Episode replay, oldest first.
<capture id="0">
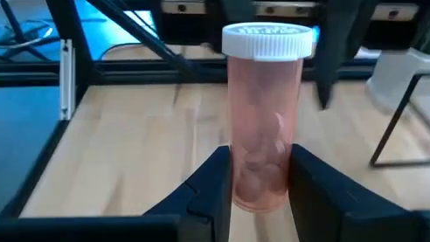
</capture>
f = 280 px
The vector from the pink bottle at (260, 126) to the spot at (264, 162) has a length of 0.013 m.
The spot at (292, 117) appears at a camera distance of 0.090 m.
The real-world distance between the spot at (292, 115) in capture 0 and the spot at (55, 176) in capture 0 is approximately 0.450 m.
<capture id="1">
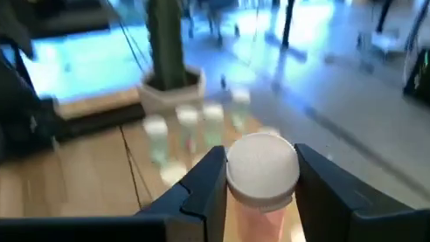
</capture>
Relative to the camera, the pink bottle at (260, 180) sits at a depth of 0.090 m.
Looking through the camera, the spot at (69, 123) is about 0.663 m away.
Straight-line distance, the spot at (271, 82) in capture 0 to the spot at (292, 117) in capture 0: 0.016 m.
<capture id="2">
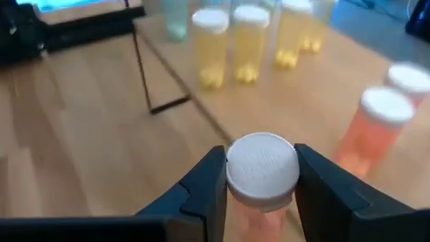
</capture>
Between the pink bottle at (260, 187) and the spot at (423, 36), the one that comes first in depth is the pink bottle at (260, 187).
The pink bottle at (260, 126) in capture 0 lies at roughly 0.087 m from the camera.
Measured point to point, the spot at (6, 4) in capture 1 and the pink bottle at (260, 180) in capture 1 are 0.294 m apart.
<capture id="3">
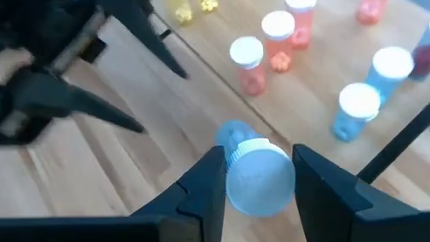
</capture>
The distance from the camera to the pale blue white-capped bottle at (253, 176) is 0.096 m.
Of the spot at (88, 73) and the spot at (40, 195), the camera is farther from the spot at (88, 73).
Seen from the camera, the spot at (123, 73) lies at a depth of 0.511 m.
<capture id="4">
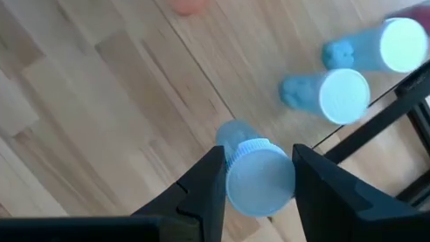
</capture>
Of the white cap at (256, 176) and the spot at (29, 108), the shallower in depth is the white cap at (256, 176).
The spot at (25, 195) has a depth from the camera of 0.321 m.
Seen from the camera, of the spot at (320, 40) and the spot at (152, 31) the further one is the spot at (152, 31).
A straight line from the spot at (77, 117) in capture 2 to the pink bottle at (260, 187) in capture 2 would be 0.393 m long.
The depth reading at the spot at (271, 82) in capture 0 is 0.081 m.
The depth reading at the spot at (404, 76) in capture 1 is 2.721 m.
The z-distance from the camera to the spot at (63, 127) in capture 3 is 0.497 m.
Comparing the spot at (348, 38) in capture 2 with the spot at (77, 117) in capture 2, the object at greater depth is the spot at (77, 117) in capture 2.
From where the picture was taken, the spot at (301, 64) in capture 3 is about 0.275 m away.
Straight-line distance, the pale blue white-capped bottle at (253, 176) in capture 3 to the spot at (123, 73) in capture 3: 0.462 m.
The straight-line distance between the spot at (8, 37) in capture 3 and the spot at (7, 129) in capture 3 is 0.064 m.
